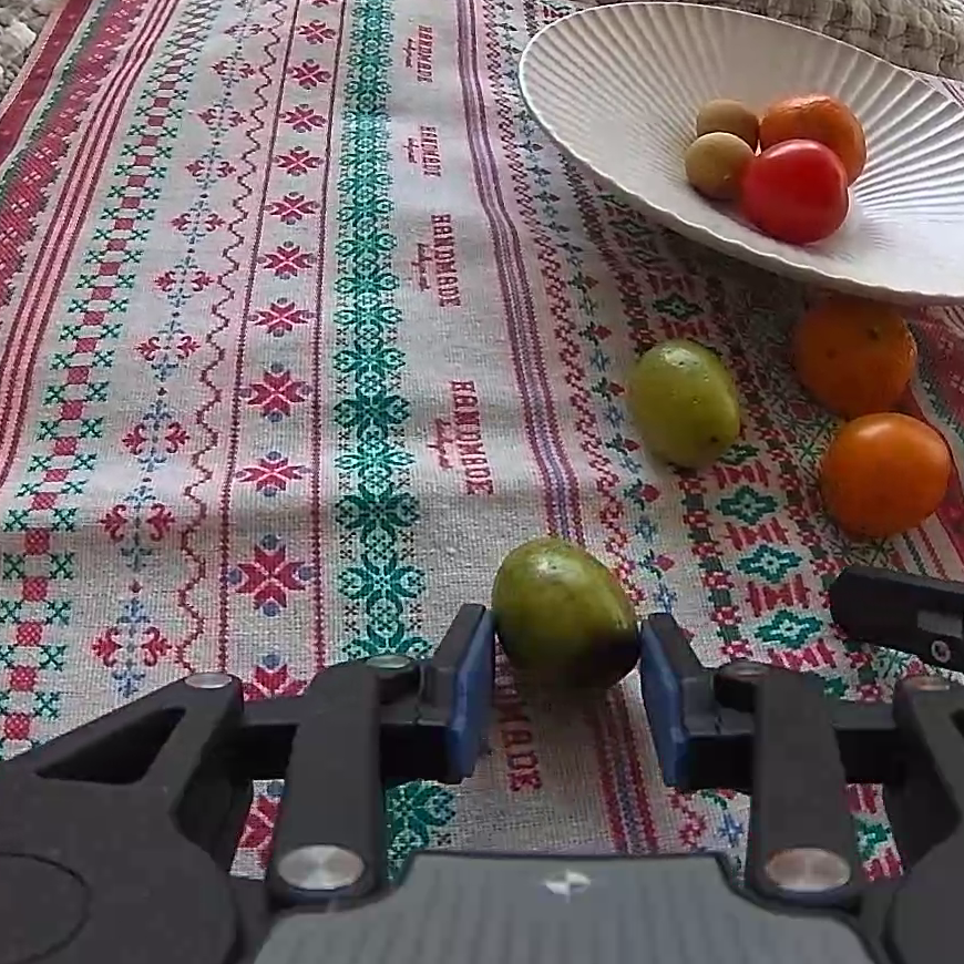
how far the red tomato located at (797, 187) from the white ribbed plate located at (951, 217)
Use cm. No need to be exact. Write numbers in words. -> Eight centimetres
Looking at the picture, what's the actual width of the green fruit located at (679, 387) in cm? No need to be exact. Write numbers in words. -> Three centimetres
Camera-to-green fruit located at (679, 387) range in cm? No need to be exact. Write numbers in words. -> Twenty centimetres
So how far is the orange located at (889, 467) from the green fruit located at (679, 387) in cm? No need to be exact. Write numbers in words. -> Six centimetres
